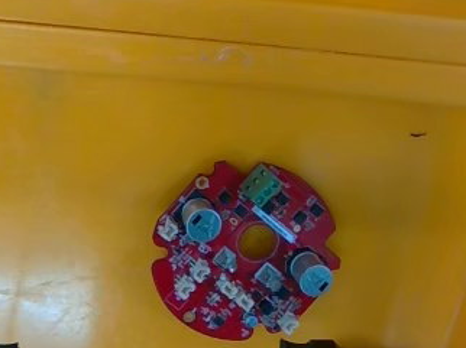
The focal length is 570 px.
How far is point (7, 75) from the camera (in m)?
0.258
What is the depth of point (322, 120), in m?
0.267
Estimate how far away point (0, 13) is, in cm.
18.6
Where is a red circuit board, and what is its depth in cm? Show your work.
Pixel: (214, 288)
Edges: (186, 323), (302, 180)
Apparent size = sqrt((302 - 186)^2 + (323 - 180)^2) = 184 px
True size ≈ 9.1 cm
Distance from the camera = focal length * true size / apparent size = 570 * 9.1 / 184 = 28.2 cm
